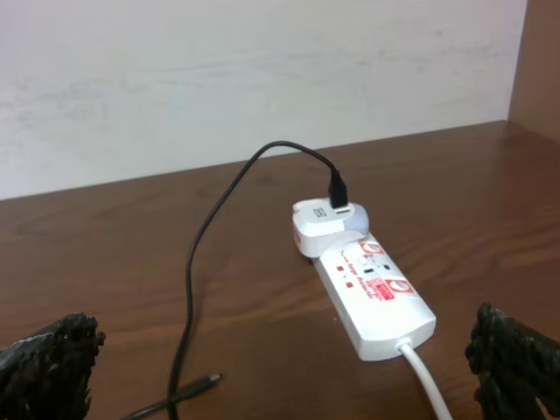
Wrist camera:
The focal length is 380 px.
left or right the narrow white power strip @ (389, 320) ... right
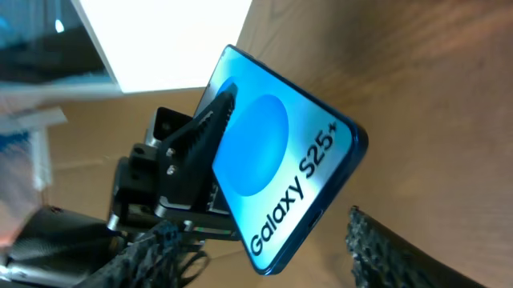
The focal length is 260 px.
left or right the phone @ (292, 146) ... right
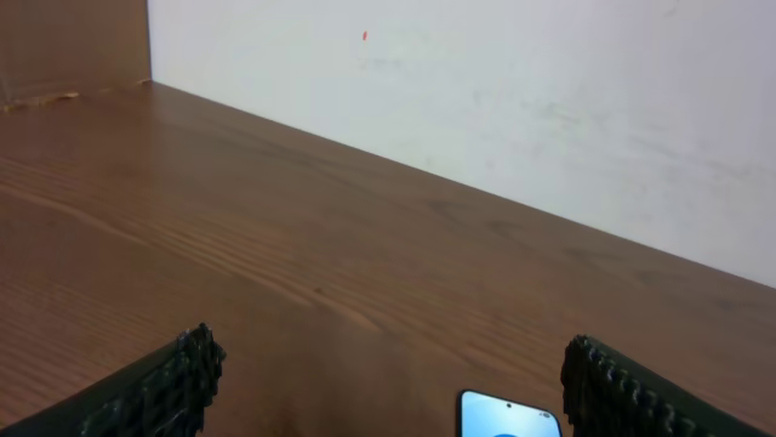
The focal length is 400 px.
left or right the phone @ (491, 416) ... right
